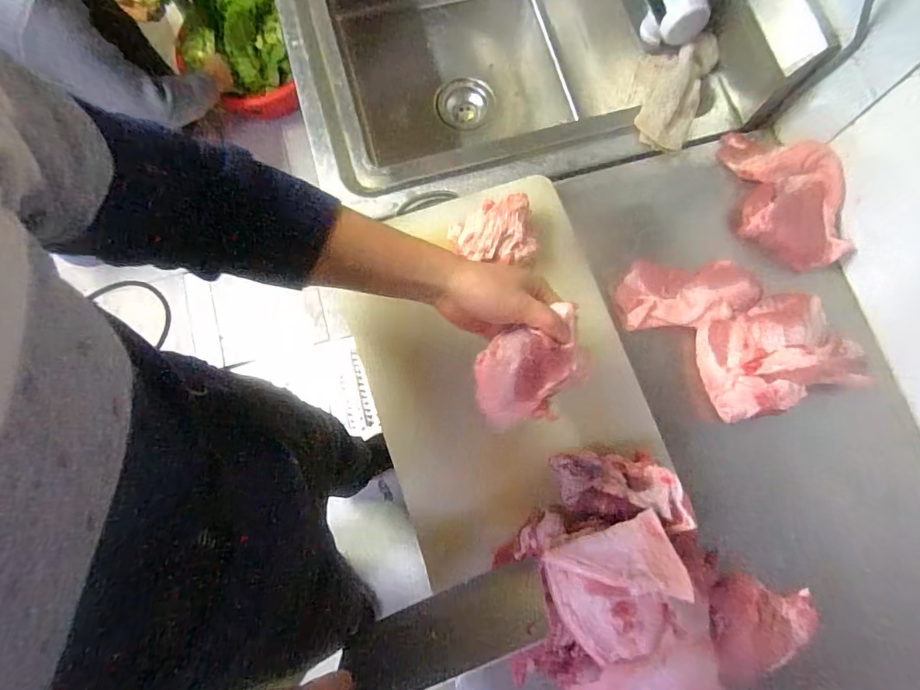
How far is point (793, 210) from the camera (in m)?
0.57
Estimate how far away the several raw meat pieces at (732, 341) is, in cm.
56.2
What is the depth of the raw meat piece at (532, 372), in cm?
43.5
